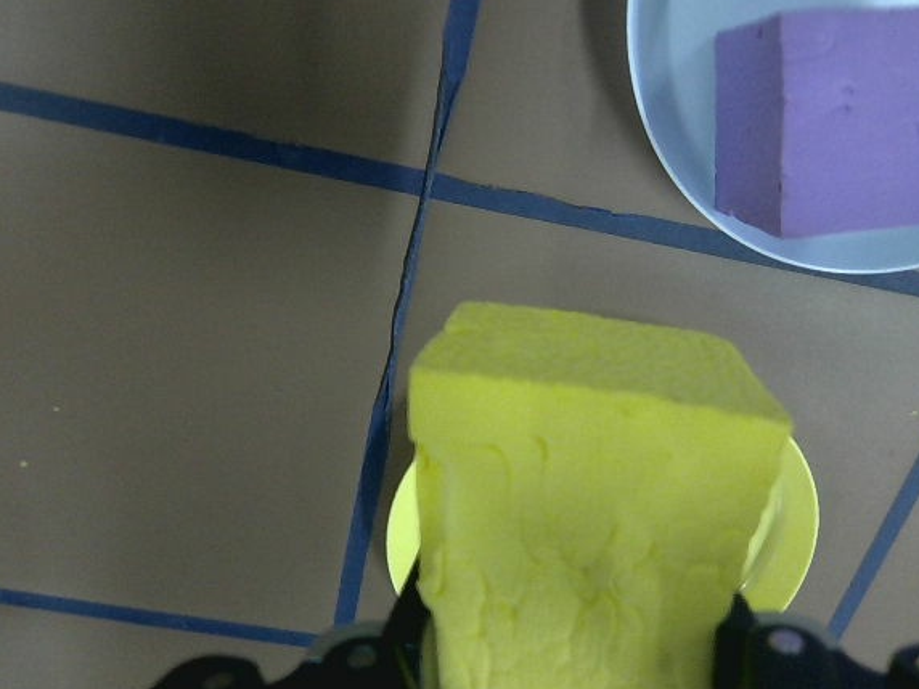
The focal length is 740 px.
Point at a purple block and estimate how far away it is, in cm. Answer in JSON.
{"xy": [852, 108], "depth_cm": 19.6}
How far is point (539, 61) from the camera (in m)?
0.257
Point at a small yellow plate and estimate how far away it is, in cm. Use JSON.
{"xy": [770, 588], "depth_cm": 33.4}
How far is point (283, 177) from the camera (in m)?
0.271
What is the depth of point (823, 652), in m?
0.108
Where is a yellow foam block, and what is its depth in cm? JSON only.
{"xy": [600, 453], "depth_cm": 11.3}
